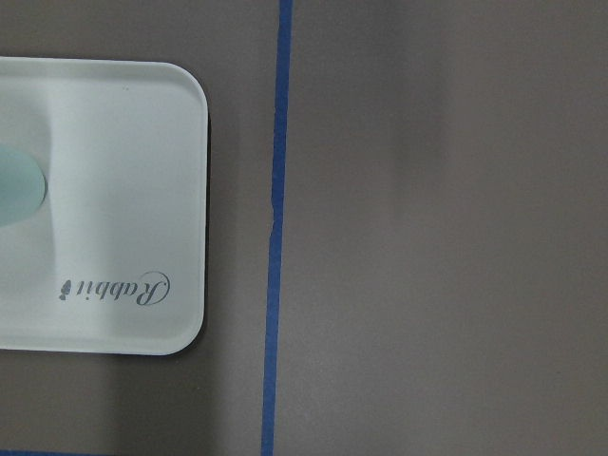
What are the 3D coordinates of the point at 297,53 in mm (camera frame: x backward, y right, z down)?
(-341, -5, -135)

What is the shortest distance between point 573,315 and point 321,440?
23.4 centimetres

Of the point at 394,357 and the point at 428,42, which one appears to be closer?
the point at 428,42

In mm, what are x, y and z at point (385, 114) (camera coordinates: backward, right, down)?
(-346, 64, -88)

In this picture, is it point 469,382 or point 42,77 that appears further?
point 469,382

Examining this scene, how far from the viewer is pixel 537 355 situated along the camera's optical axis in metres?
0.365

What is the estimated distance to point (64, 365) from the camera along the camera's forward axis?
362 mm

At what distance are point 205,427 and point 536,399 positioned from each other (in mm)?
279

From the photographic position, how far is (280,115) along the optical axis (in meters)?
0.346

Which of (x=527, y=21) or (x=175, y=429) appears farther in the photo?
(x=175, y=429)

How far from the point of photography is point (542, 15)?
13.39 inches

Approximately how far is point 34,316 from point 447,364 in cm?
34.2

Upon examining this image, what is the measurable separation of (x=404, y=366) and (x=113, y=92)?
320mm

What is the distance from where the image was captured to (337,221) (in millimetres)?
353

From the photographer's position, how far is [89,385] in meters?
0.364

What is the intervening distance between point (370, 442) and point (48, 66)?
398 mm

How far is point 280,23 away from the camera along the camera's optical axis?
1.114 feet

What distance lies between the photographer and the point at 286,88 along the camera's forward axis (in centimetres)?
34.4

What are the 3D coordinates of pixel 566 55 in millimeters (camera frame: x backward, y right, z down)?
(-343, 206, -134)

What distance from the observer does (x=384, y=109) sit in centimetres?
34.6

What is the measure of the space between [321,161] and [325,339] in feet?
0.479
